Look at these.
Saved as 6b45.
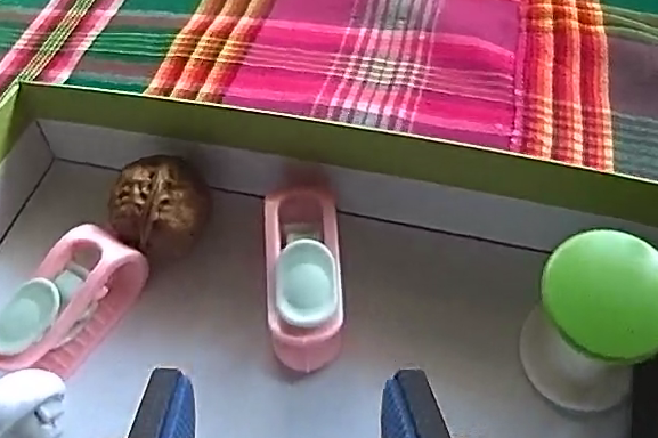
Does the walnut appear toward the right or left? Left.
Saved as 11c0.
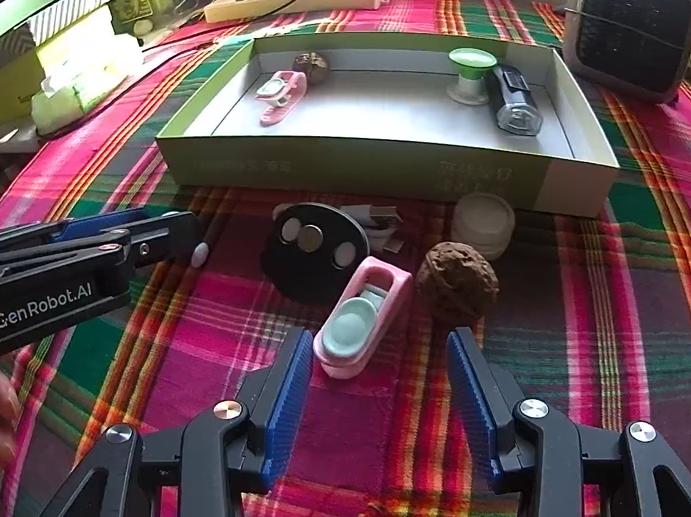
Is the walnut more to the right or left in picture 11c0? Right.
